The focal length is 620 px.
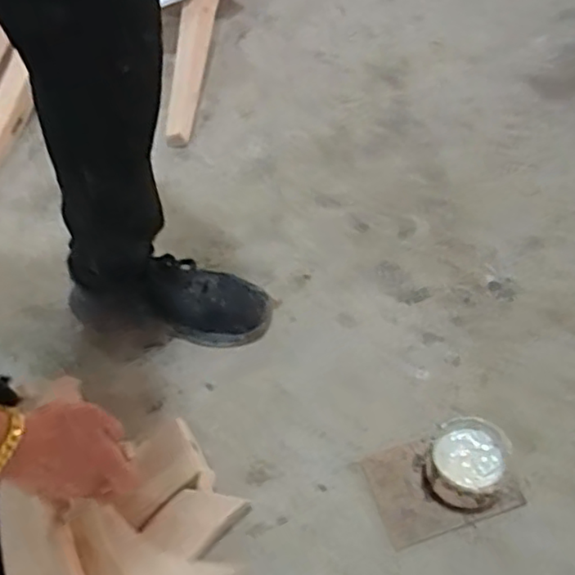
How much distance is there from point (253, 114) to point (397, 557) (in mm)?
771

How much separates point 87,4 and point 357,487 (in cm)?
49.6

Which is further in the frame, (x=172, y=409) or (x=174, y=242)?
(x=174, y=242)

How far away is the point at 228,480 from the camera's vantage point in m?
0.66

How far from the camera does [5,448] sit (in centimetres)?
45.4

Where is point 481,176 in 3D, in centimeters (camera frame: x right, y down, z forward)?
(29.4, -16.7, 92.8)

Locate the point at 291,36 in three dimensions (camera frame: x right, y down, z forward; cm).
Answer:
(1.1, -49.3, 125.9)

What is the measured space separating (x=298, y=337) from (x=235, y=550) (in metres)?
0.27

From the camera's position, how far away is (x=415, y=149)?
986 millimetres

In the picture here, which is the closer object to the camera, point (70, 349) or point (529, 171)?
point (70, 349)

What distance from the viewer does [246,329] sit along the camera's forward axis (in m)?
0.76

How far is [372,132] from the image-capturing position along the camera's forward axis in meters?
1.03

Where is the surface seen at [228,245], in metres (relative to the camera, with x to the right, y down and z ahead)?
(-0.082, -0.058, 0.893)

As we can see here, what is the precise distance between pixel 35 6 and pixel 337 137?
60.8 cm

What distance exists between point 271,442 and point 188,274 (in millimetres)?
237

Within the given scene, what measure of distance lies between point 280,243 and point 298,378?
0.760ft

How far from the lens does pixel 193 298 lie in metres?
0.76

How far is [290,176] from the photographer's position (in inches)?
38.21

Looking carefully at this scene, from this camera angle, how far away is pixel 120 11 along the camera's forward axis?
1.571ft

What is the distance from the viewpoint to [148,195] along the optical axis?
67.5 cm

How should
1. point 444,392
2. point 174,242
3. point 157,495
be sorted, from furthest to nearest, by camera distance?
point 174,242 → point 444,392 → point 157,495

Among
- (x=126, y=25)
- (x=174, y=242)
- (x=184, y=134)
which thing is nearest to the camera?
(x=126, y=25)

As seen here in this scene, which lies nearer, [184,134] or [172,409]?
[172,409]
